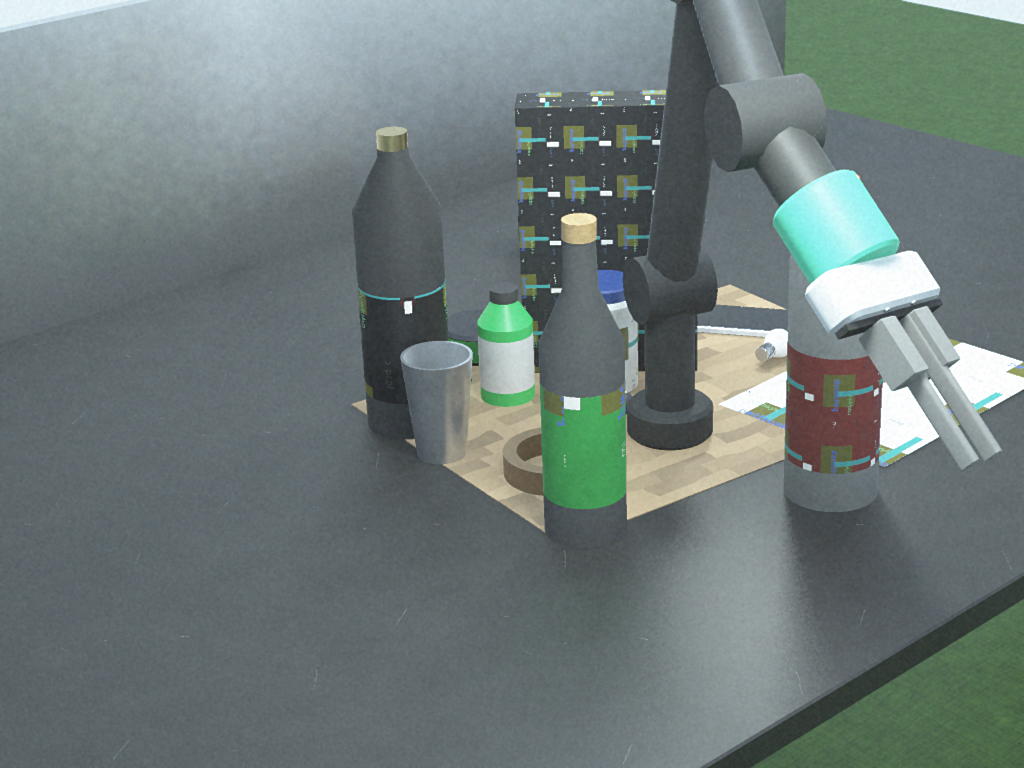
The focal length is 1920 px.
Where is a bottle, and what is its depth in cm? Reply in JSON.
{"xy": [396, 277], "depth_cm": 186.8}
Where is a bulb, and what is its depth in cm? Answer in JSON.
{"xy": [773, 345], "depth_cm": 206.8}
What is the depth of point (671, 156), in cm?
175.5
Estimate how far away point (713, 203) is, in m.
2.554
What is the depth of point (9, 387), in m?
2.097
